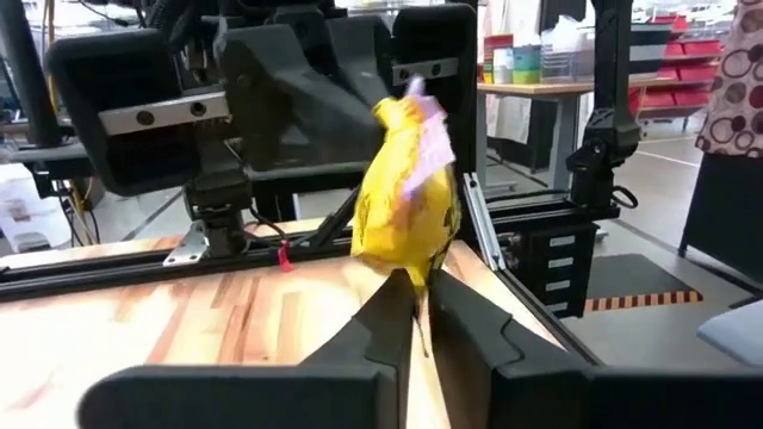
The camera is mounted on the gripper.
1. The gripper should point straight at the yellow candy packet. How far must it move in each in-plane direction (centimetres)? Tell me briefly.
About 0 centimetres left and 2 centimetres up.
